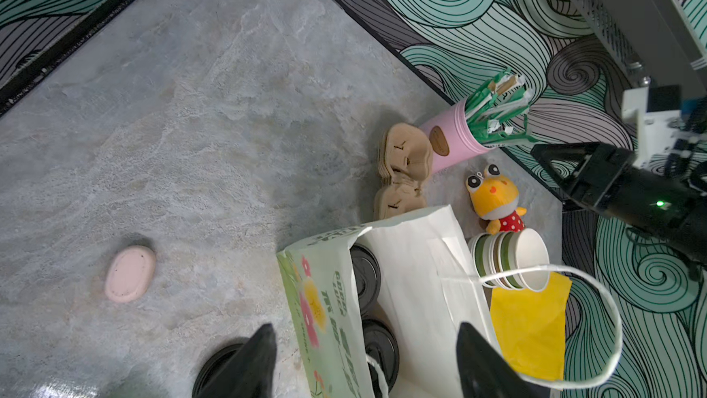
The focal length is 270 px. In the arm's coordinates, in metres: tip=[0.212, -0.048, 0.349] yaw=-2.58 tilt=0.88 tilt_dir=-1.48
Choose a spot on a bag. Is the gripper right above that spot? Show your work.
Bag: at (412, 260)
Where the gripper would land: (244, 284)
Gap right in the image ~ 0.156 m
Gap up in the image ~ 0.027 m
Image right, in the arm's axes = (cos(yaw), sin(yaw)) = (cos(-2.58), sin(-2.58)) = (-0.846, -0.533)
Image up, in the arm's axes = (-sin(yaw), cos(yaw)) = (0.533, -0.846)
Move = gap right * image right + gap up * image up = 0.156 * (-0.846, -0.533) + 0.027 * (0.533, -0.846) = (-0.118, -0.106) m
Goal = tip + move = (0.212, -0.048) + (-0.118, -0.106) = (0.094, -0.154) m
Length of the move = sqrt((-0.118)**2 + (-0.106)**2) = 0.159 m
Lined up (within 0.02 m)? 0.159 >= 0.02, so no
